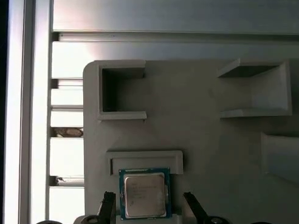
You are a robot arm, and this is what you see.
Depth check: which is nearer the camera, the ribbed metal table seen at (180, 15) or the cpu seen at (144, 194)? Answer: I'd say the cpu.
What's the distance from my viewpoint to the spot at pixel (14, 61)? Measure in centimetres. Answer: 18.8 cm or so.
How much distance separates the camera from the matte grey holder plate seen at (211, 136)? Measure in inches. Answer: Maybe 7.6 in.
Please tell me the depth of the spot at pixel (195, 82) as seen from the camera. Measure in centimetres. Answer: Its depth is about 19.5 cm.
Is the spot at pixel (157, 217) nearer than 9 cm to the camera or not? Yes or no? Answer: No.
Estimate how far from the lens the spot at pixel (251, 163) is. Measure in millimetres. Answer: Close to 197 mm.
